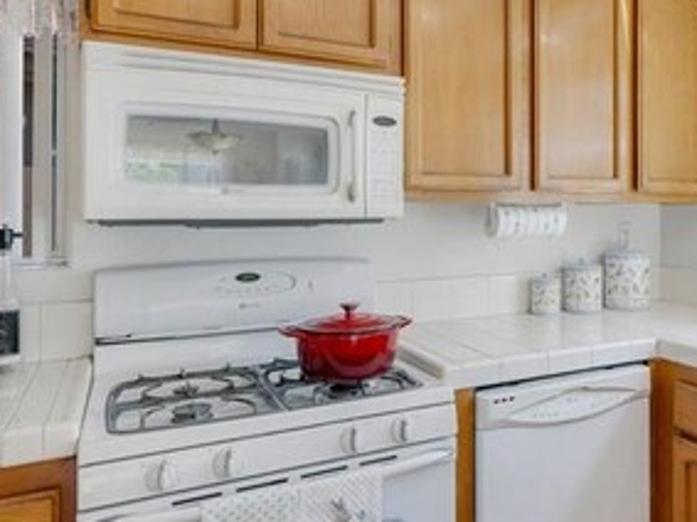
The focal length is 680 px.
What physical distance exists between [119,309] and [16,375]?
0.83 ft

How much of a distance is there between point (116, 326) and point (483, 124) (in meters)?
1.14

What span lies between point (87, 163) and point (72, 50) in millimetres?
499

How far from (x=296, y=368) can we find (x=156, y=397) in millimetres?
350

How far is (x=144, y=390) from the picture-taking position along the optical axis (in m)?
1.77

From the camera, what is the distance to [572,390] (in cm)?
178

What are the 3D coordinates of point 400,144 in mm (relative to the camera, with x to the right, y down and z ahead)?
(152, -323, 1858)

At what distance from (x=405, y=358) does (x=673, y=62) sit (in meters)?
1.48

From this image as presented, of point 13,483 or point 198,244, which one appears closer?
point 13,483

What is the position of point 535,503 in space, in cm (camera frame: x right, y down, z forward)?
(50, 64, 177)

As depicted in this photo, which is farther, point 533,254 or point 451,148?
point 533,254

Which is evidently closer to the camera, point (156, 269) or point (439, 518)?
point (439, 518)

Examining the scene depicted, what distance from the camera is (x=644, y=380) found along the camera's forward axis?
1866 millimetres

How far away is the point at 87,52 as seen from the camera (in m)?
1.62

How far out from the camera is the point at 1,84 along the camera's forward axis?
6.41 ft

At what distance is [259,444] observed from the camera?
4.90 ft

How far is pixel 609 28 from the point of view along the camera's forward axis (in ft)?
7.08

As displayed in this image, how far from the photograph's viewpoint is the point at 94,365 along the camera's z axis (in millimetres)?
1916

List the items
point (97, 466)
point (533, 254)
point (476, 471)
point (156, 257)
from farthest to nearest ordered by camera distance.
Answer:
point (533, 254)
point (156, 257)
point (476, 471)
point (97, 466)

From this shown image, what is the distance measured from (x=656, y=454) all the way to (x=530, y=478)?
459mm

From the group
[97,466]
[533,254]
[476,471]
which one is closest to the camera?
[97,466]

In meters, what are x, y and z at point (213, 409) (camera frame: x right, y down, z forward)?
(-0.26, 0.31, 1.57)

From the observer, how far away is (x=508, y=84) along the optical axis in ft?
6.68
